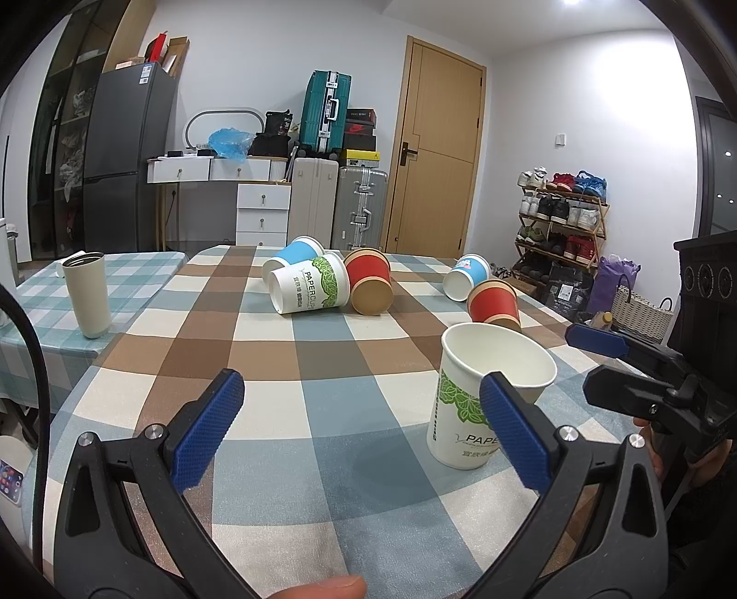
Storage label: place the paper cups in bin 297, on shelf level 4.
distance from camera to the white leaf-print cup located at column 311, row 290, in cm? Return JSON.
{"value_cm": 33.6}
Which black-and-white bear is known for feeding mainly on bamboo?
The giant panda
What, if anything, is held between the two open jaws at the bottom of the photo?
Nothing
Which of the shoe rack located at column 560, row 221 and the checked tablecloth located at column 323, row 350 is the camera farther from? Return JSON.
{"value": "shoe rack"}
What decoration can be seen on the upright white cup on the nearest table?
The cup has a green leaf-like design with printed lettering beneath it.
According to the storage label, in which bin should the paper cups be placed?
The paper cups should be placed in bin 297.
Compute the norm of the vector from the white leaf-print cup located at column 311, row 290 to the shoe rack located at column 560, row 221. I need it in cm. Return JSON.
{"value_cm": 193.6}
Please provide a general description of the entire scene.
A table covered with a checked cloth holds several paper cups, one standing upright in front and others lying farther back. Gripper jaws with blue pads appear in the foreground. Behind the table are a dark refrigerator, a white desk, suitcases, a wooden door and a rack of shoes.
